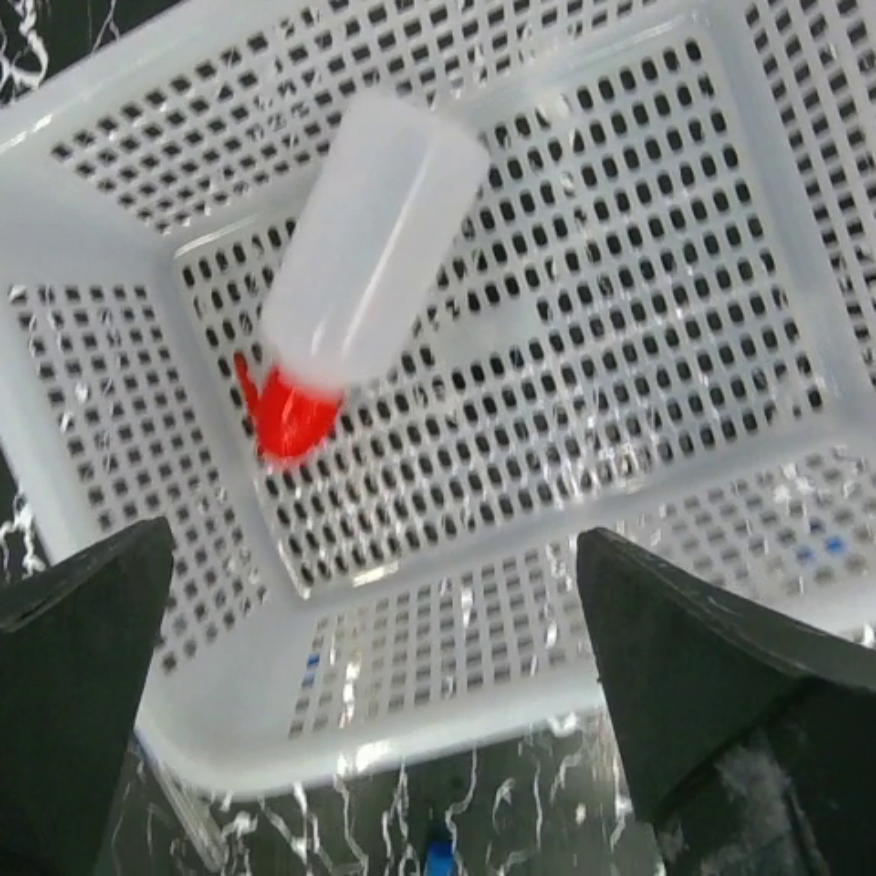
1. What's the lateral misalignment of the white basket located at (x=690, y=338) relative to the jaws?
13.9 cm to the right or so.
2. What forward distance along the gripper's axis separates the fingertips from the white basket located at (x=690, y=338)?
Roughly 16.0 cm ahead of the tips.
